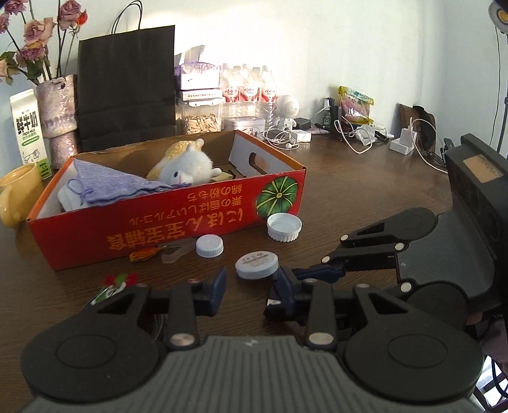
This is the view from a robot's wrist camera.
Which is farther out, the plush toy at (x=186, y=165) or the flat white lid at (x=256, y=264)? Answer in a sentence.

It's the plush toy.

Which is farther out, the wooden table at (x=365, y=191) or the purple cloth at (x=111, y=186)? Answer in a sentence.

It's the wooden table.

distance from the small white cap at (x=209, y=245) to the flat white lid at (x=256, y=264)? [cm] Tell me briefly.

Around 6.0cm.

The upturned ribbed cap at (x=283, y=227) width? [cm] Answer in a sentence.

It's about 4.1cm across.

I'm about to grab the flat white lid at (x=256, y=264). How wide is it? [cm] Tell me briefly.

4.1cm wide.

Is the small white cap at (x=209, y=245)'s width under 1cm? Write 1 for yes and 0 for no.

0

